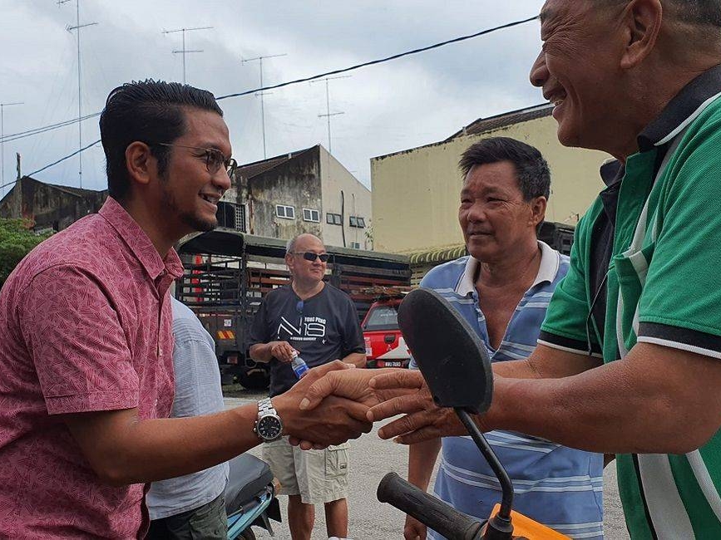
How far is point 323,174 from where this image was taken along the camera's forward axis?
114ft

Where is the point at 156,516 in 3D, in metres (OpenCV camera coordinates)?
(-0.88, 1.07, 3.13)

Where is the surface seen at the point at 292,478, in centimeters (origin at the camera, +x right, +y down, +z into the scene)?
(-48, 147, 513)

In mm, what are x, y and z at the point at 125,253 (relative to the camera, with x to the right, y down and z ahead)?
(-637, -44, 1962)

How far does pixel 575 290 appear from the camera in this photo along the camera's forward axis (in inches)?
74.5

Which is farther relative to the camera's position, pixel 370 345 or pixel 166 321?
pixel 370 345

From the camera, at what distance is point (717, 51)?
1448mm

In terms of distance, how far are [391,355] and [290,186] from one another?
23037 millimetres

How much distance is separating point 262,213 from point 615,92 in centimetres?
3096

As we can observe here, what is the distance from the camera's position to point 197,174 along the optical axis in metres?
2.24

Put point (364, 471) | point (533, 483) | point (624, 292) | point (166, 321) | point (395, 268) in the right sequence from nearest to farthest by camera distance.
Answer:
point (624, 292), point (166, 321), point (533, 483), point (364, 471), point (395, 268)

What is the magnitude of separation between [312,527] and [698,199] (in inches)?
174

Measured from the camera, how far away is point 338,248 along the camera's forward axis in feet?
51.1

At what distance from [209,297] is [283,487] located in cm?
888

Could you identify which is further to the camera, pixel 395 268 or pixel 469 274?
pixel 395 268

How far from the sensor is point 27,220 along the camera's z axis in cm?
2875

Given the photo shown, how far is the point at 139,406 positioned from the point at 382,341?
935cm

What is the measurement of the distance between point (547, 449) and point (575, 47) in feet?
4.96

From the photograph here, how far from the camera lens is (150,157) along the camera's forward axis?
86.1 inches

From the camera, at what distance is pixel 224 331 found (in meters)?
12.5

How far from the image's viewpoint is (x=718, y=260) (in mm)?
1141

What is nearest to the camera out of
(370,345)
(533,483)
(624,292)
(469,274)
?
(624,292)

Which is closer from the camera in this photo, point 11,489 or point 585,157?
point 11,489
